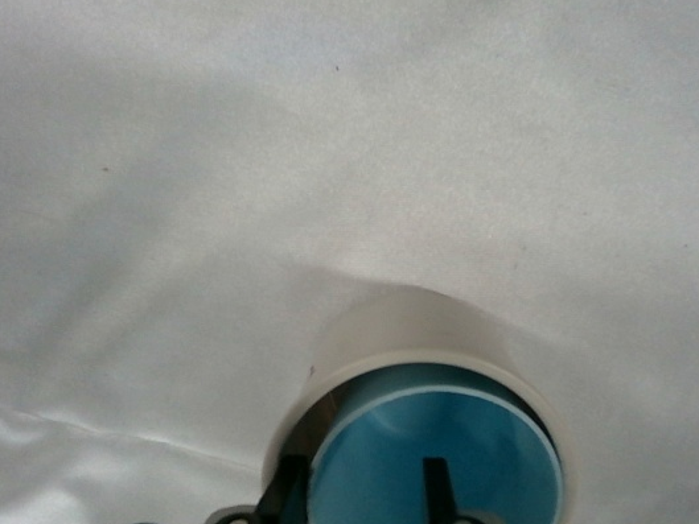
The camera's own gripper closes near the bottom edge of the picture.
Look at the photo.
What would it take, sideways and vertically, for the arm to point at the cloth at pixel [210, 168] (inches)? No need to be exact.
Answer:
3 inches left and 5 inches up.
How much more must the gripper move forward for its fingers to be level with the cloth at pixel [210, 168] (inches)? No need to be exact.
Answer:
2 inches.
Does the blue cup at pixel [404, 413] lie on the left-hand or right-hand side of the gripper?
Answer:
Right.
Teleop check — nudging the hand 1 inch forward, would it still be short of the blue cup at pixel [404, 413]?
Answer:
Yep.
